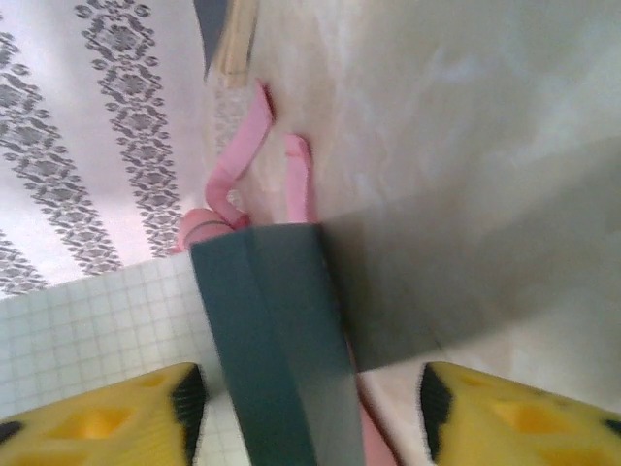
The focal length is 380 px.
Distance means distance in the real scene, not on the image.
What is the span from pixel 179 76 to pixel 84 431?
48.7 cm

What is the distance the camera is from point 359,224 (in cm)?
17.3

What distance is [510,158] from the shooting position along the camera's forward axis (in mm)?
94

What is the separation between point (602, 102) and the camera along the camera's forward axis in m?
0.073

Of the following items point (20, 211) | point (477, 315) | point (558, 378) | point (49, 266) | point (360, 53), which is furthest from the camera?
point (49, 266)

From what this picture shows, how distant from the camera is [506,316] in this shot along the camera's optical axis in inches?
4.25

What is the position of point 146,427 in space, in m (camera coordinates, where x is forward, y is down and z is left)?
(0.065, 0.033, 0.028)

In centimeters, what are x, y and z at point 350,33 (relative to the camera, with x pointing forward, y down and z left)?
(14.3, -7.7, -1.5)

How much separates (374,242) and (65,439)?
128 millimetres

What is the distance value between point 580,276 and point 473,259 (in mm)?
31

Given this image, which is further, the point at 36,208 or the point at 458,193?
the point at 36,208

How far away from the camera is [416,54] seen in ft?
0.375

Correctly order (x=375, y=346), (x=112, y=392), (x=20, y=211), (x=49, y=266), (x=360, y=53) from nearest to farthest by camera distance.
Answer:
(x=112, y=392) < (x=360, y=53) < (x=375, y=346) < (x=20, y=211) < (x=49, y=266)

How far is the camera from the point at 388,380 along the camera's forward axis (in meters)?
0.185

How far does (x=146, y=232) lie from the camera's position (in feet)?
2.376

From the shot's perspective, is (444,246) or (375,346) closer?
(444,246)

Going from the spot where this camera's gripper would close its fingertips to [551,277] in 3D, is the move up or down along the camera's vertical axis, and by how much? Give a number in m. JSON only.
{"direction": "up", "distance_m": 0.026}

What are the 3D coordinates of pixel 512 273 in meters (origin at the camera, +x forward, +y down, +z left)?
(0.102, 0.010, -0.054)

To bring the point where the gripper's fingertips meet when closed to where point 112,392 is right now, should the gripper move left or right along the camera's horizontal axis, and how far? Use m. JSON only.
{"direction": "left", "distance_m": 0.040}

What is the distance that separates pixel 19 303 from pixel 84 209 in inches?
22.95

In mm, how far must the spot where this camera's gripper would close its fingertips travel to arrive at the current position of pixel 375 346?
102

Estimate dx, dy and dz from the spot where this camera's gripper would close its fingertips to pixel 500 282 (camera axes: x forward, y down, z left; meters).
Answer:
(0.013, -0.023, -0.053)

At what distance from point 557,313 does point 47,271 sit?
82.8 cm

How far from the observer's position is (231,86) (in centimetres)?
27.1

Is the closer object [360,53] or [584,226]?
[584,226]

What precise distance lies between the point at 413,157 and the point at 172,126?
19.34 inches

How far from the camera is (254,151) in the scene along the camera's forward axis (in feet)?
0.967
